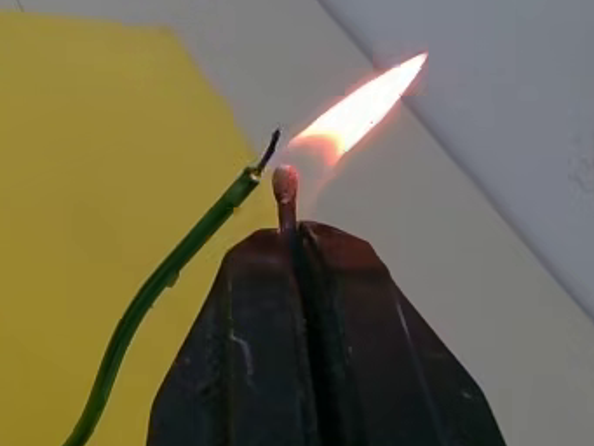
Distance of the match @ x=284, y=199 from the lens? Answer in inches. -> Roughly 4.3 inches
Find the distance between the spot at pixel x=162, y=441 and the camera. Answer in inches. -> Roughly 2.5 inches
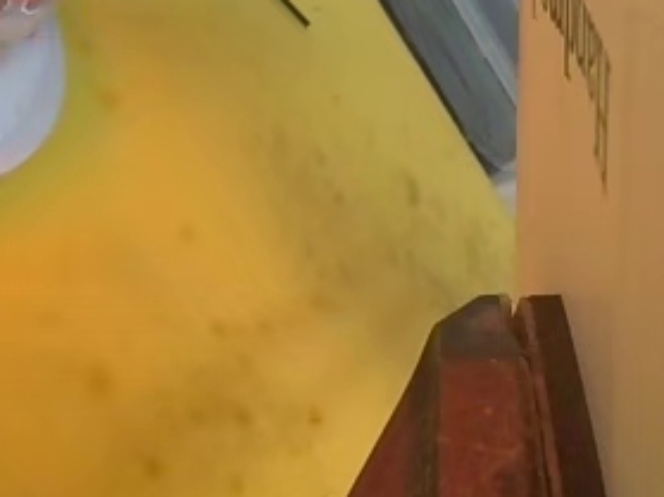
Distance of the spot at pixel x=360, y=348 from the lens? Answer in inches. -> Roughly 11.3 inches
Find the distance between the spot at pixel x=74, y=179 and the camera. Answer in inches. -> Roughly 8.8 inches
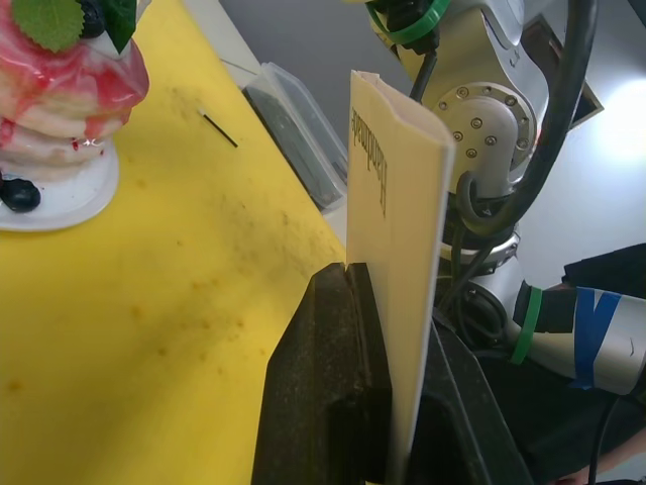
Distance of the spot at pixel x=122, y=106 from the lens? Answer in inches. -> Roughly 6.1 inches
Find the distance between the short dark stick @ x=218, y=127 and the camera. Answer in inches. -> Roughly 13.5 inches
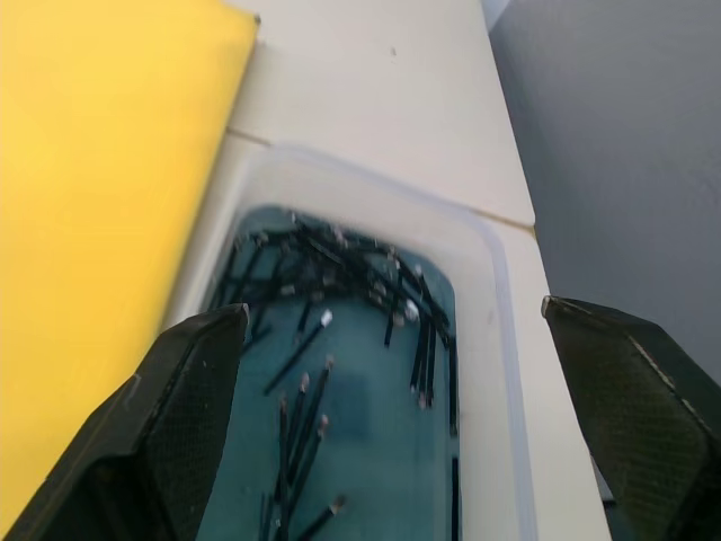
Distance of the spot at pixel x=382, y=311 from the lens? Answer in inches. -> Roughly 10.1 inches
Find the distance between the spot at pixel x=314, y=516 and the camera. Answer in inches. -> Roughly 7.4 inches
